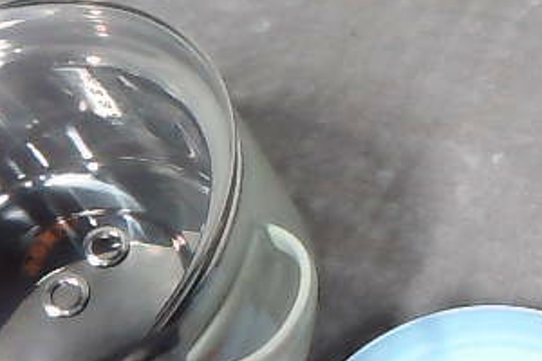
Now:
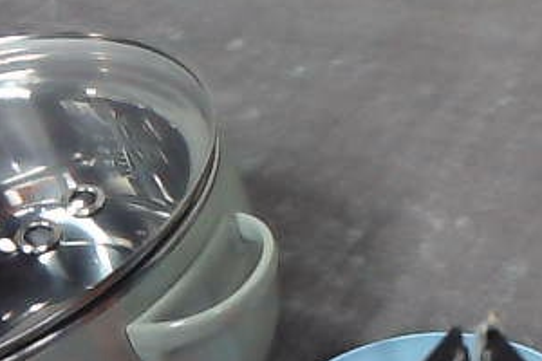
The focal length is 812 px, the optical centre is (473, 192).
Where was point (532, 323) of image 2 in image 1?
out of view
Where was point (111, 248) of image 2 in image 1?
[138, 215]
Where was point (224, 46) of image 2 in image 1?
out of view
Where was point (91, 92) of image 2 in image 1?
[92, 66]
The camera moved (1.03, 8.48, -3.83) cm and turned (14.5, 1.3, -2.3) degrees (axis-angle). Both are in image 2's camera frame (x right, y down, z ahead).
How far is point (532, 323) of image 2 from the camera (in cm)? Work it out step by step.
In image 1: out of view, so can't triangulate
Estimated depth ≈ 45.4 cm
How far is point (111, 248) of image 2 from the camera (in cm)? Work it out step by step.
In image 1: (138, 215)
Lens distortion: small
Without the rotation = (138, 215) rotated by (-14.5, -1.3, 2.3) degrees = (98, 413)
Disparity in y = 413 − 248 = 165 px
Pixels from centre = 413 − 192 = 221 px
Depth = (focal length × move down − pixels from centre × move ahead) ÷ disparity = (812 × 8.48 − 221 × (-3.83)) ÷ 165 = (6885.76 − (-846.43)) ÷ 165 = 7732.19 ÷ 165 = 46.9 cm
